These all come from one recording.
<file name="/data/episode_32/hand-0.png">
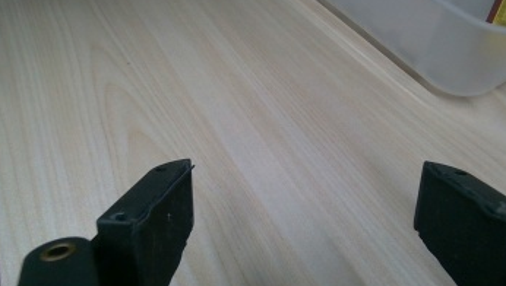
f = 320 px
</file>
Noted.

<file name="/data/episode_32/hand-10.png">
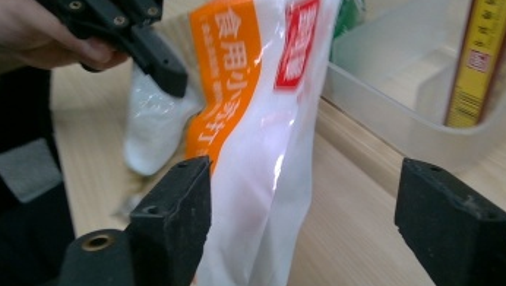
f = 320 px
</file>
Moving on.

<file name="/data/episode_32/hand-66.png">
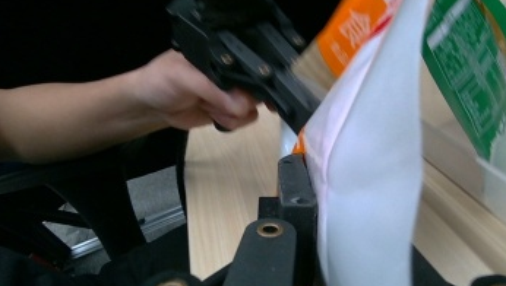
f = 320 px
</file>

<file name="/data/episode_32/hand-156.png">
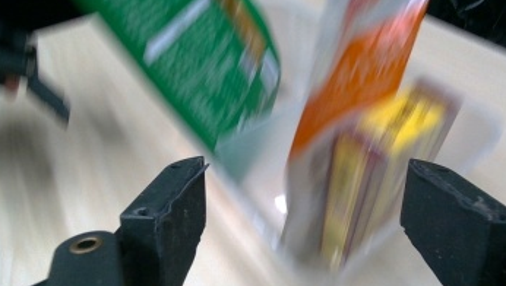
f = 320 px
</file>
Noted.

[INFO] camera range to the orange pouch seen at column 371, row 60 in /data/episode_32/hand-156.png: 13 cm
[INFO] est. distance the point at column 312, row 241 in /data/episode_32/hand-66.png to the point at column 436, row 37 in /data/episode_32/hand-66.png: 17 cm
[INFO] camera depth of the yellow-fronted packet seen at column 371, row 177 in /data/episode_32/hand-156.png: 14 cm
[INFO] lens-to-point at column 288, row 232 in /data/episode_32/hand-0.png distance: 14 cm
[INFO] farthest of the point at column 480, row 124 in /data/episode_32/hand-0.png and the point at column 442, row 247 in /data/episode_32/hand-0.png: The point at column 480, row 124 in /data/episode_32/hand-0.png
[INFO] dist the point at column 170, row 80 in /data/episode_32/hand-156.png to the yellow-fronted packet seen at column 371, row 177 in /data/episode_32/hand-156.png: 14 cm
